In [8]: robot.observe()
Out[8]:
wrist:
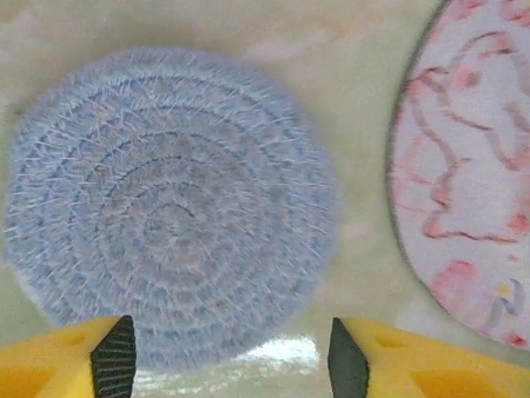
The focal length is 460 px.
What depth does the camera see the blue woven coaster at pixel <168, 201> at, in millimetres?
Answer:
Approximately 144 millimetres.
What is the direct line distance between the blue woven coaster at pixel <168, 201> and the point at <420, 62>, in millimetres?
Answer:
Approximately 94 millimetres.
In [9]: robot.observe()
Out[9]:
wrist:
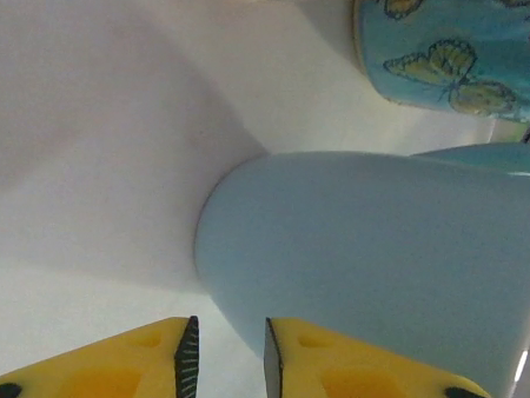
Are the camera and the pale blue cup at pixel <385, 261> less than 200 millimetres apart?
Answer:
Yes.
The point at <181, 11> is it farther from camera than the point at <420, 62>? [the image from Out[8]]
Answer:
No.
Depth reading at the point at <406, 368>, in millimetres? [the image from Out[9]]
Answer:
Approximately 71 millimetres.
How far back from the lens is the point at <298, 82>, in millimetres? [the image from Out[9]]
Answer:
Approximately 180 millimetres.
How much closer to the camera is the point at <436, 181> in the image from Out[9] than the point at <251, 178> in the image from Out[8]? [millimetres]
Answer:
34 millimetres.
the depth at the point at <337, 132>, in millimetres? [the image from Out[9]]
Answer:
Approximately 205 millimetres.
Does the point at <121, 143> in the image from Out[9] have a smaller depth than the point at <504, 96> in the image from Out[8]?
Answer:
Yes.
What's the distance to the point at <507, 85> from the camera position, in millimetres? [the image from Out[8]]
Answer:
Approximately 164 millimetres.
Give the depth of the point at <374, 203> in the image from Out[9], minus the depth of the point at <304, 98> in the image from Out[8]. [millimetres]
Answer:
-32 millimetres.
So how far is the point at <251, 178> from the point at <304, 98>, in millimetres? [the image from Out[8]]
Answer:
Approximately 31 millimetres.
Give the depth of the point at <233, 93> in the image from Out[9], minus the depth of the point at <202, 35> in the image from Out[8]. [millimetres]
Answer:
24 millimetres.
